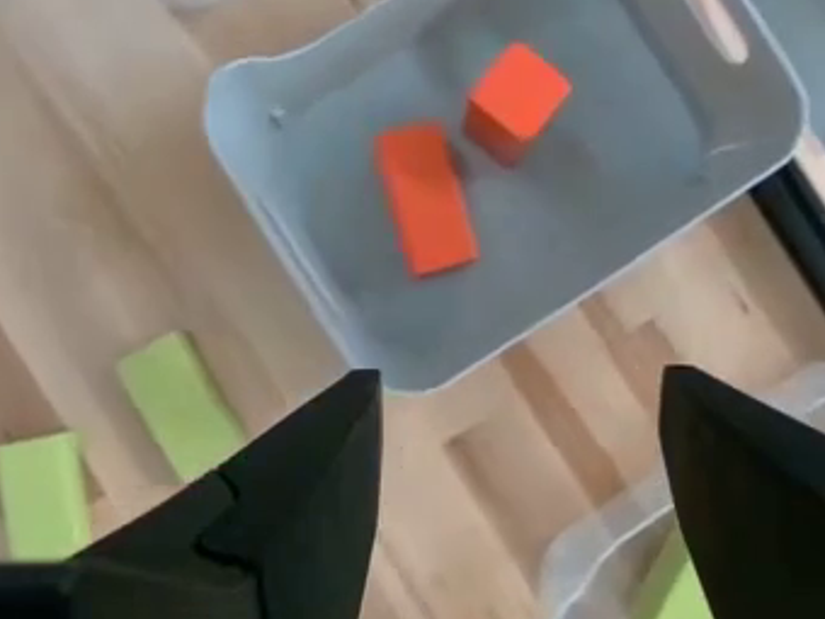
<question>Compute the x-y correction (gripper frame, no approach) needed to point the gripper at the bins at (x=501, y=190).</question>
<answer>right: 0.009 m and down: 0.042 m</answer>
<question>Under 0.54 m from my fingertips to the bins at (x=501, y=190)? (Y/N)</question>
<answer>Y</answer>
